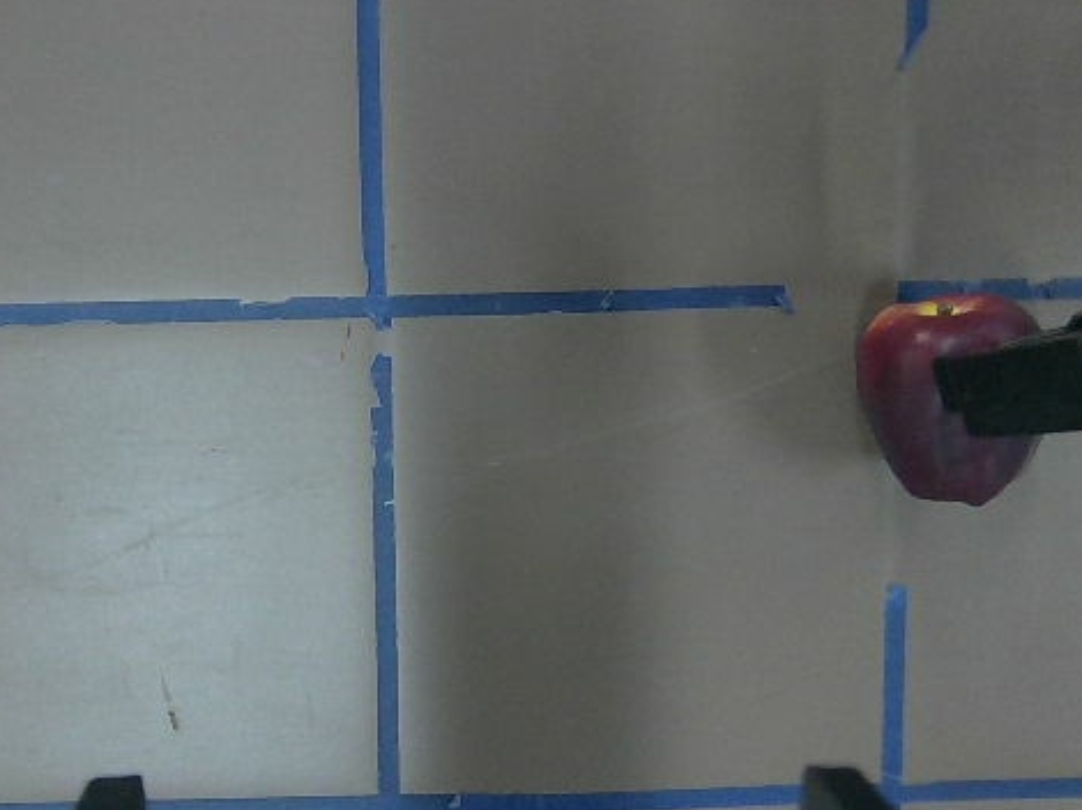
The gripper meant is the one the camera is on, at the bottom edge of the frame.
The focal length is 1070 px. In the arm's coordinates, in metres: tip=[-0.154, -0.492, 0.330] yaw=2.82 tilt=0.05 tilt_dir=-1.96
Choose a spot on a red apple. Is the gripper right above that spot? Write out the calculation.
Red apple: pixel (942, 463)
Where the gripper would land: (414, 490)
Offset right in the picture ≈ 0.215 m
Offset up in the picture ≈ 0.014 m
Picture right, in the arm's axes = (cos(yaw), sin(yaw)) = (cos(2.82), sin(2.82)) = (-0.949, 0.316)
Picture up, in the arm's axes = (-sin(yaw), cos(yaw)) = (-0.316, -0.949)
Move = offset right * picture right + offset up * picture up = 0.215 * (-0.949, 0.316) + 0.014 * (-0.316, -0.949) = (-0.208, 0.055) m
Target = tip + move = (-0.154, -0.492) + (-0.208, 0.055) = (-0.362, -0.437) m
Length of the move = sqrt((-0.208)^2 + 0.055^2) = 0.215 m
Lined up (within 0.02 m)? 0.215 >= 0.02, so no
